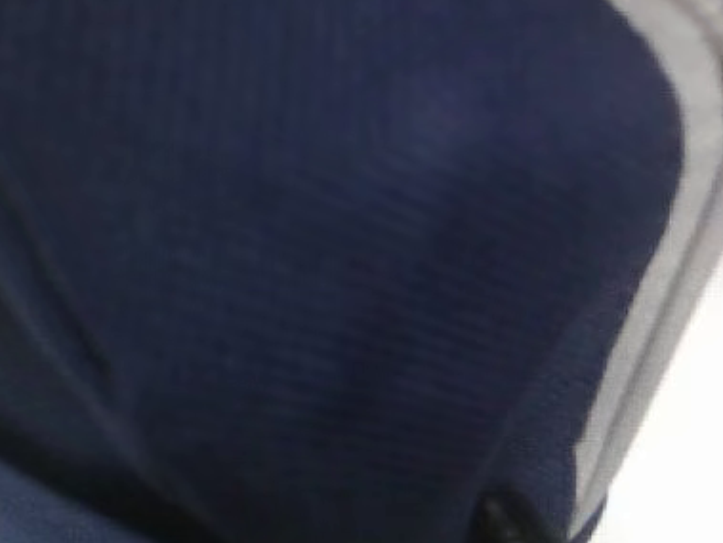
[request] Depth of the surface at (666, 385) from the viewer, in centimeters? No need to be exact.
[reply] 31 centimeters
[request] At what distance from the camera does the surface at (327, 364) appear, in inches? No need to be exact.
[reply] 4 inches
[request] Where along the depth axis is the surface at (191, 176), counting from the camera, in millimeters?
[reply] 87 millimeters
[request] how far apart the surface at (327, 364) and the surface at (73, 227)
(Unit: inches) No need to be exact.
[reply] 1 inch
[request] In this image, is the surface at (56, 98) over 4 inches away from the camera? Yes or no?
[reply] No
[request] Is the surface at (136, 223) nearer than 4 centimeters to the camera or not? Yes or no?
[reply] No
